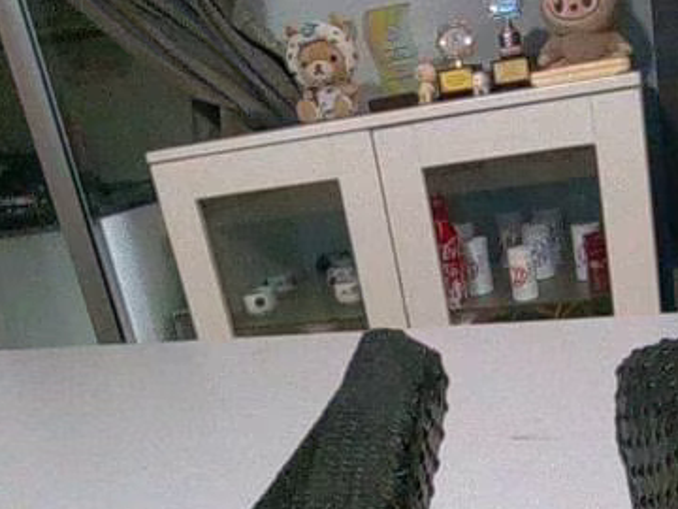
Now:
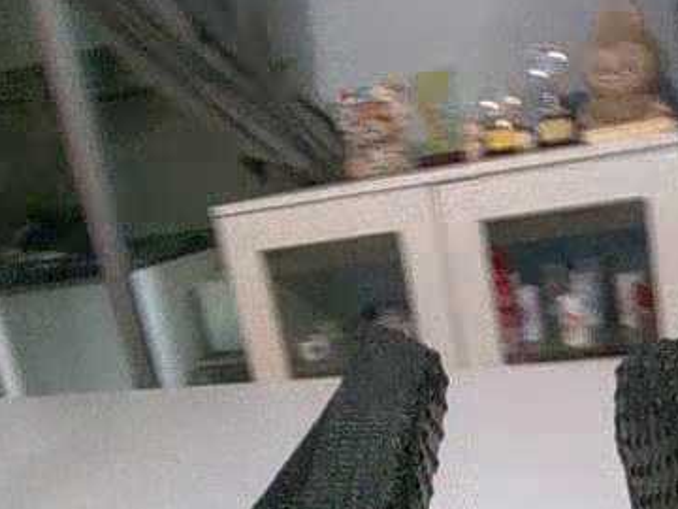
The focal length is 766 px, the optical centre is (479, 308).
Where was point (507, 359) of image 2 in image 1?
[455, 314]
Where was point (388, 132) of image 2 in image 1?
[338, 74]
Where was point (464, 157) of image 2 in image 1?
[415, 100]
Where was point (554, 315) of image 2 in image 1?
[504, 269]
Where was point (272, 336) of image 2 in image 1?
[213, 288]
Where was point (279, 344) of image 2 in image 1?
[220, 296]
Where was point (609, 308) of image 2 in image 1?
[561, 261]
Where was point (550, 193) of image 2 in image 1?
[496, 140]
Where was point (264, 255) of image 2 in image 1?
[204, 203]
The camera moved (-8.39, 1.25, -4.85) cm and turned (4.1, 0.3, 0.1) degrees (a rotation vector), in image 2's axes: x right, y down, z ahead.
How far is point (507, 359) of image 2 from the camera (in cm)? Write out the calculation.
Same point in image 1: (455, 314)
Lens distortion: small
Corrected for the turn = (455, 314) rotated by (-4.1, -0.3, -0.1) degrees = (451, 369)
Parallax in x = 451 − 507 = -56 px
Pixels from centre = 451 − 479 = -28 px
Depth = (focal length × move right − pixels from centre × move ahead) / parallax = (766 × (-8.39) − (-28) × (-4.85)) / (-56) = (-6426.74 − 135.8) / (-56) = -6562.54 / (-56) = 117.2 cm
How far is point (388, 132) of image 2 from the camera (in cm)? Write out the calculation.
Same point in image 1: (338, 74)
Lens distortion: small
Corrected for the turn = (338, 74) rotated by (-4.1, -0.3, -0.1) degrees = (336, 133)
Parallax in x = 336 − 388 = -52 px
Pixels from centre = 336 − 479 = -143 px
Depth = (focal length × move right − pixels from centre × move ahead) / parallax = (766 × (-8.39) − (-143) × (-4.85)) / (-52) = (-6426.74 − 693.55) / (-52) = -7120.29 / (-52) = 136.9 cm
